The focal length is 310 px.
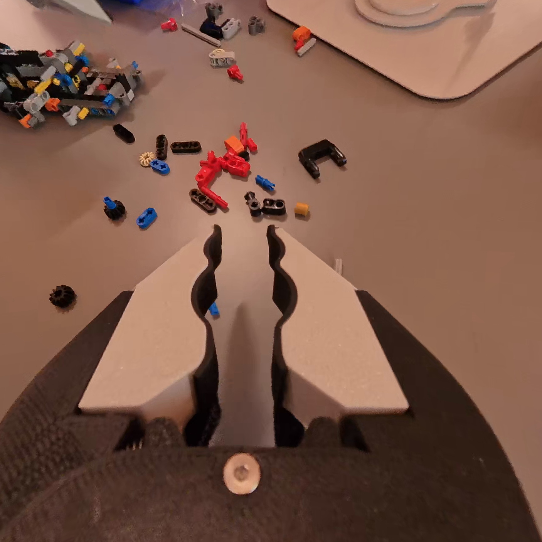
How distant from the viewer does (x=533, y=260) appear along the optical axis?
18.6 centimetres

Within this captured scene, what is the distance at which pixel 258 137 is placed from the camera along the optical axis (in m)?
0.23

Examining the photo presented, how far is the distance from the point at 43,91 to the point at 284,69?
20.2cm

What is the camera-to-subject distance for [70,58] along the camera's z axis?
0.785 ft

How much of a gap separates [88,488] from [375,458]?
0.05 m

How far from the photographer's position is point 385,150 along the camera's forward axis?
22.2 centimetres

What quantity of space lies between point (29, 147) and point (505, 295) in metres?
0.35

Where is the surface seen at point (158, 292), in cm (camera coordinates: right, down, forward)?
(-3.4, 0.6, 9.0)

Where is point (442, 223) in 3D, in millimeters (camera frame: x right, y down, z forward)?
(102, -30, 197)

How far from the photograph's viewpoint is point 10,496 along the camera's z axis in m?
0.05

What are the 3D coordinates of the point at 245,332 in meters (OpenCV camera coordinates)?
(-0.016, 0.033, 0.173)

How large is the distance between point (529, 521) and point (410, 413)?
0.067ft

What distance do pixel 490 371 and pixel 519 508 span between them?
127 mm

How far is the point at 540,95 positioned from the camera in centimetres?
23.7

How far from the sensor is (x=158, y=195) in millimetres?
214

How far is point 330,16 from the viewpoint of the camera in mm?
285

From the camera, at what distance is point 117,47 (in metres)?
0.29
